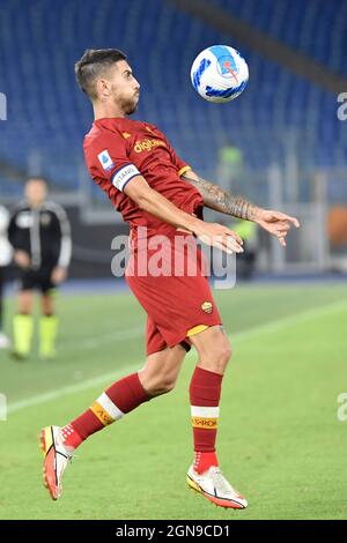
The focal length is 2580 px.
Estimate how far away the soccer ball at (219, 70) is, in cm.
1319.5
